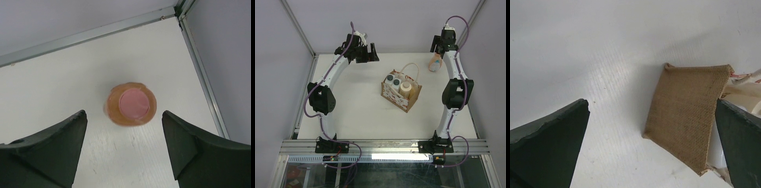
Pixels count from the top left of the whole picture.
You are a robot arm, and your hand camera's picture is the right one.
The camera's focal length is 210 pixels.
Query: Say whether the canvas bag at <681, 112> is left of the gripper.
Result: No
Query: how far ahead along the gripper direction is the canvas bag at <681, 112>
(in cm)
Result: Roughly 7.2 cm
